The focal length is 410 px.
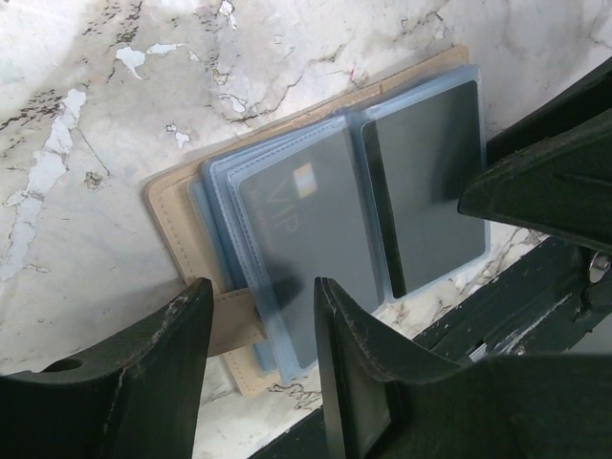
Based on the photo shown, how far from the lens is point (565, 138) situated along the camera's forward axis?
145 mm

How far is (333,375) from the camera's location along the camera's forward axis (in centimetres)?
11.1

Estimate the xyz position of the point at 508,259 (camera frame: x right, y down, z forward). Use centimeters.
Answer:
(12.8, 1.9, 26.9)

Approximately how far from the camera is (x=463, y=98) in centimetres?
17.1

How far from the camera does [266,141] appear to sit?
14.6 cm

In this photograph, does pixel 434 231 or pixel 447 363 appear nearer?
pixel 447 363

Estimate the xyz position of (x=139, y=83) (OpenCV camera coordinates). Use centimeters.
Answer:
(-5.1, -4.4, 12.4)

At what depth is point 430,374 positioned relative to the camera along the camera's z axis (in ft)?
0.219

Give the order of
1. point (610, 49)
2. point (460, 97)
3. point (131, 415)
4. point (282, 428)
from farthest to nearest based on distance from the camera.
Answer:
1. point (610, 49)
2. point (282, 428)
3. point (460, 97)
4. point (131, 415)

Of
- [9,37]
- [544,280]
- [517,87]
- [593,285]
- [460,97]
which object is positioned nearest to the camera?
[9,37]

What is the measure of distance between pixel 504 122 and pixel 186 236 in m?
0.181

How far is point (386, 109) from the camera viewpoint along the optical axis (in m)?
0.156

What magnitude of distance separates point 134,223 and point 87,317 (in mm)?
35

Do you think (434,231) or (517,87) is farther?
(517,87)

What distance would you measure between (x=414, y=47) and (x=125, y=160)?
0.421 feet

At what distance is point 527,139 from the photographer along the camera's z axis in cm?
17.9

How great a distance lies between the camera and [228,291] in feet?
0.512

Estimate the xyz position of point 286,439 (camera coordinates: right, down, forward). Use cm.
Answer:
(-1.0, 10.4, 20.3)

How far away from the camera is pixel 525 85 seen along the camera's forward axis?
0.229 m

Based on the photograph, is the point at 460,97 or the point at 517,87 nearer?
the point at 460,97

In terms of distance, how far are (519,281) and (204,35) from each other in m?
0.253

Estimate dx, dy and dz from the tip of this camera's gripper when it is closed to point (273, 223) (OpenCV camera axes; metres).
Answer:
(0.003, -0.023, -0.002)

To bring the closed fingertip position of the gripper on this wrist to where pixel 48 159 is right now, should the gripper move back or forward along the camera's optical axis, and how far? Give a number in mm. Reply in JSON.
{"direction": "back", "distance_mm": 33}

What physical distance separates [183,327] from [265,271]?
4.9cm

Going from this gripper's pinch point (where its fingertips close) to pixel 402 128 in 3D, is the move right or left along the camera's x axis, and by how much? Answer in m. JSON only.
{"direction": "right", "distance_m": 0.052}

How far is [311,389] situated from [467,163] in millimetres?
128

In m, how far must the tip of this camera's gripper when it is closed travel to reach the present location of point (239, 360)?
0.045
